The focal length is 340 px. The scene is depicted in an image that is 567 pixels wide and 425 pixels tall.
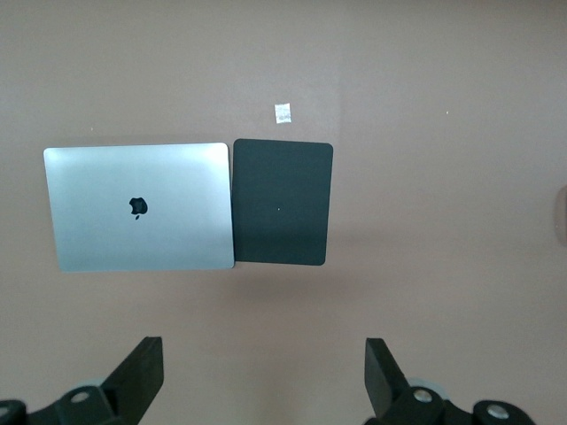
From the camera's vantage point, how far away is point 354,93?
0.547 metres

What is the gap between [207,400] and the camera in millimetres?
642

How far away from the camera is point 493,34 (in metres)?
0.530

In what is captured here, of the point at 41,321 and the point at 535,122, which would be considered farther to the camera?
the point at 41,321

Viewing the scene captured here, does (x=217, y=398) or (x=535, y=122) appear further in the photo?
(x=217, y=398)

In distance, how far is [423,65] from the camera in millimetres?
539

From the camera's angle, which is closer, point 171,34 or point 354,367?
point 171,34

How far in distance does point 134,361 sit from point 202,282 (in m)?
0.488

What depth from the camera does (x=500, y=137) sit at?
55.6cm

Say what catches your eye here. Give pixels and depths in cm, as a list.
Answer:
- tiny white scrap (283,113): 55.3 cm

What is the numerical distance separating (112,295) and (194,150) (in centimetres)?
29.9

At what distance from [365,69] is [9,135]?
23.32 inches

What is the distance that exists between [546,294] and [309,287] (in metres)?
0.417

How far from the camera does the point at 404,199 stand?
575mm

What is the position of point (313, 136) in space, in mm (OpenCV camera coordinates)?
(44, -130, 559)

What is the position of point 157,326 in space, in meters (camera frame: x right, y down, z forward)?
(-0.233, 0.199, 0.617)

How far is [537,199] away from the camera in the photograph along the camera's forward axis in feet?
1.877

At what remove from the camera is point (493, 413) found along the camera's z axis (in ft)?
0.308
